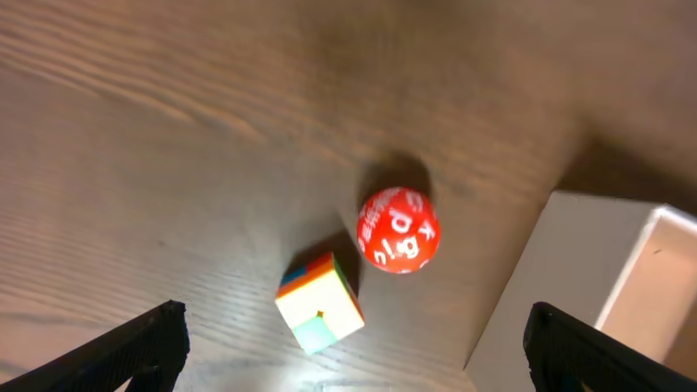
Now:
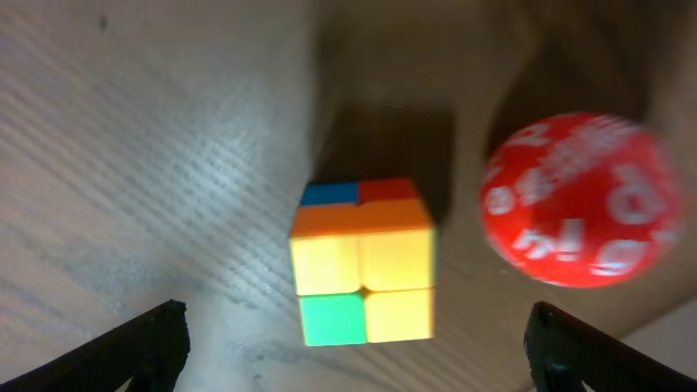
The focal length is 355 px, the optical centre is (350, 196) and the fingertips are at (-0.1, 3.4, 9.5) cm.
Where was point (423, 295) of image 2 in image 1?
[349, 303]
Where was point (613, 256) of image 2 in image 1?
[407, 248]
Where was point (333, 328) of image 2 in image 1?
[316, 339]
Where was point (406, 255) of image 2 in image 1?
[331, 285]
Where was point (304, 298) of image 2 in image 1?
[295, 329]
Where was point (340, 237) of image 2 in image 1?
[298, 289]
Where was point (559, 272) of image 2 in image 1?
[398, 265]
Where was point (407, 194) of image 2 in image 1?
[327, 259]
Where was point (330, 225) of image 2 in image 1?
[293, 286]
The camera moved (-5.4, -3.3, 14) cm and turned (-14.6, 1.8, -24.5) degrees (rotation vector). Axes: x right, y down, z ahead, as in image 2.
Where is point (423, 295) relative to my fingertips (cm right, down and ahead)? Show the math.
In image 1: (349, 303)
Lens distortion: small
Corrected for the turn = (349, 303) rotated by (14.6, -1.8, 24.5) degrees = (314, 200)
Shift in x = 314 - 423 = -109 px
Pixels from centre = 314 - 350 = -36 px
Depth = (focal length · move right - pixels from centre · move ahead) / shift = (355 · (-5.4) - (-36) · 14) / (-109) = (-1917 - (-504)) / (-109) = -1413 / (-109) = 13.0 cm
Right of the camera = (x - centre x) · depth / focal length = (423 - 350) · 13.0 / 355 = 2.7 cm
Down from the camera = (y - centre y) · depth / focal length = (295 - 196) · 13.0 / 355 = 3.6 cm
From the fingertips = (right, down, depth) - fingertips = (2.7, 3.6, 13.0) - (-0.1, 3.4, 9.5) = (2.8, 0.2, 3.5) cm
Between the fingers? no
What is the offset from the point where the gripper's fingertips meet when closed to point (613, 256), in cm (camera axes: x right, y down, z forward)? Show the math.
In image 1: (407, 248)
Lens distortion: small
Corrected for the turn = (407, 248) rotated by (14.6, -1.8, 24.5) degrees = (388, 176)
Shift in x = 388 - 613 = -225 px
Pixels from centre = 388 - 350 = 38 px
Depth = (focal length · move right - pixels from centre · move ahead) / shift = (355 · (-5.4) - 38 · 14) / (-225) = (-1917 - 532) / (-225) = -2449 / (-225) = 10.9 cm
Right of the camera = (x - centre x) · depth / focal length = (613 - 350) · 10.9 / 355 = 8.1 cm
Down from the camera = (y - centre y) · depth / focal length = (256 - 196) · 10.9 / 355 = 1.8 cm
From the fingertips = (right, down, depth) - fingertips = (8.1, 1.8, 10.9) - (-0.1, 3.4, 9.5) = (8.2, -1.6, 1.4) cm
Between the fingers? no
